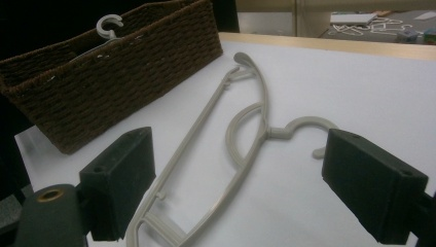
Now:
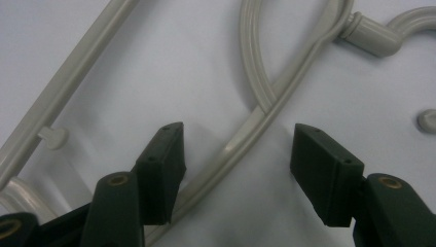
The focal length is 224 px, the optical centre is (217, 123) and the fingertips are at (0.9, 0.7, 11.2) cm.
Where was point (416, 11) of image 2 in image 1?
[296, 120]
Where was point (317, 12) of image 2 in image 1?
[257, 132]
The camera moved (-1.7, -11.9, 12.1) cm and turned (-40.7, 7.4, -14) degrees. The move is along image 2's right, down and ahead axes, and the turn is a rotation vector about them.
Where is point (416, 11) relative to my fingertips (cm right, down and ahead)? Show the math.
Same point in image 1: (296, 120)
Lens distortion: small
With the camera's turn undone = (296, 120) rotated by (40.7, -7.4, 14) degrees = (302, -44)
Shift in x = 302 - 416 = -114 px
Pixels from centre = 302 - 217 = 85 px
Depth = (focal length × move right - pixels from centre × move ahead) / shift = (224 × (-1.7) - 85 × 12.1) / (-114) = (-380.8 - 1028.5) / (-114) = -1409.3 / (-114) = 12.4 cm
Right of the camera = (x - centre x) × depth / focal length = (416 - 217) × 12.4 / 224 = 11.0 cm
Down from the camera = (y - centre y) × depth / focal length = (11 - 123) × 12.4 / 224 = -6.2 cm
Offset = (right, down, depth) - fingertips = (11.0, -6.2, 12.4) - (0.9, 0.7, 11.2) = (10.1, -6.9, 1.2) cm
If I closed now, would that point be between the fingertips? no
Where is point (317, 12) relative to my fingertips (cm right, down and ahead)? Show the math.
Same point in image 1: (257, 132)
Lens distortion: small
With the camera's turn undone = (257, 132) rotated by (40.7, -7.4, 14) degrees = (252, -42)
Shift in x = 252 - 317 = -65 px
Pixels from centre = 252 - 217 = 35 px
Depth = (focal length × move right - pixels from centre × move ahead) / shift = (224 × (-1.7) - 35 × 12.1) / (-65) = (-380.8 - 423.5) / (-65) = -804.3 / (-65) = 12.4 cm
Right of the camera = (x - centre x) × depth / focal length = (317 - 217) × 12.4 / 224 = 5.5 cm
Down from the camera = (y - centre y) × depth / focal length = (12 - 123) × 12.4 / 224 = -6.1 cm
Offset = (right, down, depth) - fingertips = (5.5, -6.1, 12.4) - (0.9, 0.7, 11.2) = (4.6, -6.8, 1.2) cm
If I closed now, would that point be between the fingertips? no
